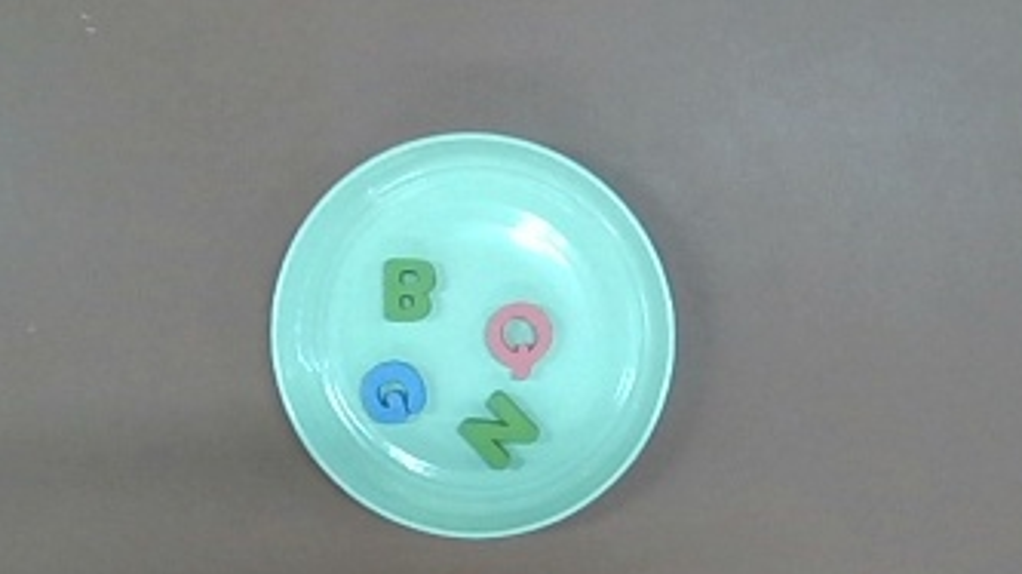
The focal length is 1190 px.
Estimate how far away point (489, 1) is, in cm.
58.1
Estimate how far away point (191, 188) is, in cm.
59.8
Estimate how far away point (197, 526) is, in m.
0.625
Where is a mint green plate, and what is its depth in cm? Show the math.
Pixel: (471, 314)
Edge pixels: (274, 336), (673, 336)
Size in pixels = 673 − 274 = 399 px
Physical size ≈ 19.6 cm
Depth = focal length × physical size / size in pixels = 1190 × 19.6 / 399 = 58.5 cm
